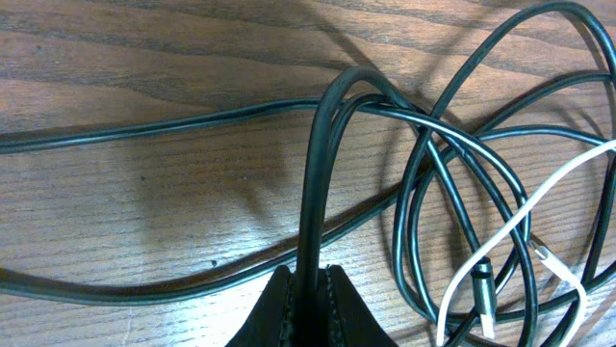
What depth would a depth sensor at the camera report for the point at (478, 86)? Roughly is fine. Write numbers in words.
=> One hundred fifty-one millimetres.
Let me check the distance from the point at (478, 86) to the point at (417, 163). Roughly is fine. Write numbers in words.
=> Fifty-five millimetres.
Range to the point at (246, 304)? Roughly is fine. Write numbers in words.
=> One hundred thirty-two millimetres.
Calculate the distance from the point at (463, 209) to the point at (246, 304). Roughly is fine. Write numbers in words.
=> One hundred five millimetres.
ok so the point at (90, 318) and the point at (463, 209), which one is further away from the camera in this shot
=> The point at (463, 209).
